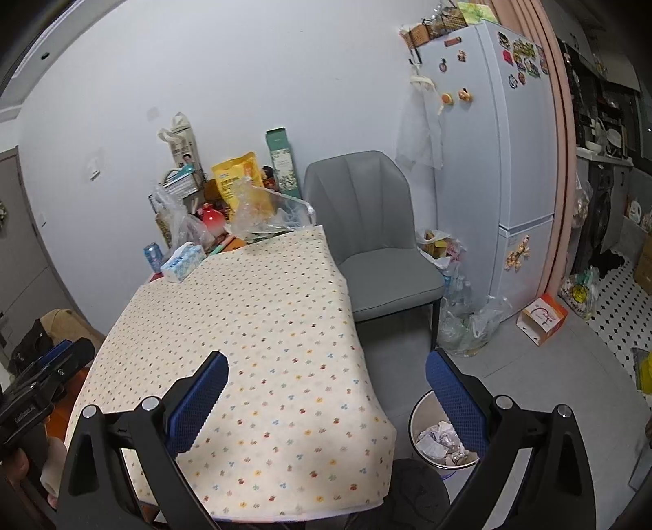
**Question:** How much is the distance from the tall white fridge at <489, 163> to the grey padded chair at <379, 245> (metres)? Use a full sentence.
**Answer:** The real-world distance between the tall white fridge at <489, 163> and the grey padded chair at <379, 245> is approximately 0.641 m.

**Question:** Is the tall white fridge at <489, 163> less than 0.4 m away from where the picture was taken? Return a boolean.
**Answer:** False

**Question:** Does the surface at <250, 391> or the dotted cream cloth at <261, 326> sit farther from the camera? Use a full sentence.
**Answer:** Of the surface at <250, 391> and the dotted cream cloth at <261, 326>, the one with the larger depth is the dotted cream cloth at <261, 326>.

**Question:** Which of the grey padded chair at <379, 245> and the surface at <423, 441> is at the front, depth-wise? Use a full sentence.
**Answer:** Looking at the grey padded chair at <379, 245> and the surface at <423, 441>, the camera sits closer to the surface at <423, 441>.

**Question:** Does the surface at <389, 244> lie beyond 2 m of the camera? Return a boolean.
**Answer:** False

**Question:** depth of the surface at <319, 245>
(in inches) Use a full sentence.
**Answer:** From the viewpoint of this photo, the surface at <319, 245> is 26.1 in away.

